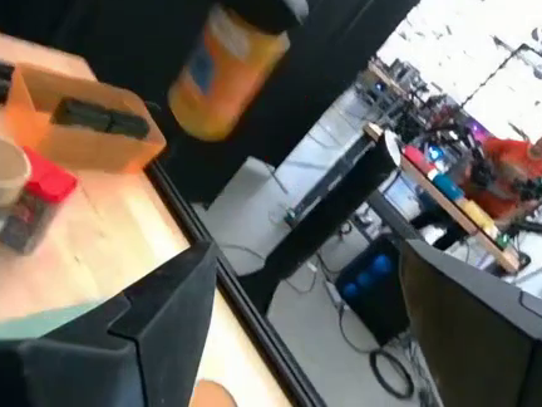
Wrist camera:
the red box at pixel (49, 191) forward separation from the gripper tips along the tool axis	24.2 cm
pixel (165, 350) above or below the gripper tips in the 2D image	below
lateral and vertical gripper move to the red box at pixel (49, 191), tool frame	20.8 cm to the left, 8.0 cm down
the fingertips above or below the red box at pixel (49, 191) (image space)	below
